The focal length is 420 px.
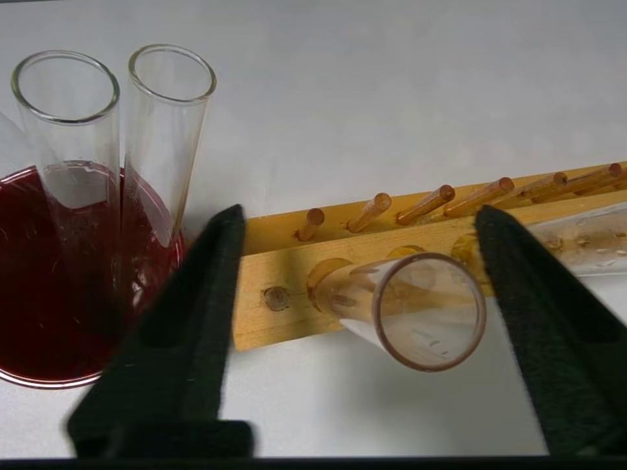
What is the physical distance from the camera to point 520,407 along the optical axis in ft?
0.820

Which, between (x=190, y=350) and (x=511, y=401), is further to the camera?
(x=511, y=401)

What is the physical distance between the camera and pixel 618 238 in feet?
0.573

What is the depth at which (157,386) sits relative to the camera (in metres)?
0.070

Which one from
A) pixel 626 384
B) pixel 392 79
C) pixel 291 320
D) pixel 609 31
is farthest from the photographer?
pixel 609 31

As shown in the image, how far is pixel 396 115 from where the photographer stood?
0.900 ft

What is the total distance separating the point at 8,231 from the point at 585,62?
364 millimetres

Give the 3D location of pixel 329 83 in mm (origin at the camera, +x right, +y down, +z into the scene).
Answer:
(11, -99, 274)

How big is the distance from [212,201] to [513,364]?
208 mm

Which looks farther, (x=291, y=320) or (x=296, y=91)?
(x=296, y=91)

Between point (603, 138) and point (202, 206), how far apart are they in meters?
0.277

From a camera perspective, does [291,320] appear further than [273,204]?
No

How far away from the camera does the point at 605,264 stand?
0.179 metres

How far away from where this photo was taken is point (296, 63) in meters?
0.274

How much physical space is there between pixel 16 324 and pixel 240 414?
121mm

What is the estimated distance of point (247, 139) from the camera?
0.262 metres

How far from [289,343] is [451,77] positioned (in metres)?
0.205

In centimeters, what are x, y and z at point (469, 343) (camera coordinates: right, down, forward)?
(3.8, 2.6, 10.0)

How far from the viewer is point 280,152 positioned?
0.262 m

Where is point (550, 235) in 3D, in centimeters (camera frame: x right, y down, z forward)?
(10.1, 0.0, 17.5)

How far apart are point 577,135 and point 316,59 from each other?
0.188 m

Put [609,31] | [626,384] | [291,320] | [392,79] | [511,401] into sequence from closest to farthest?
[626,384], [291,320], [511,401], [392,79], [609,31]

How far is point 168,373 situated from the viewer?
0.072 m
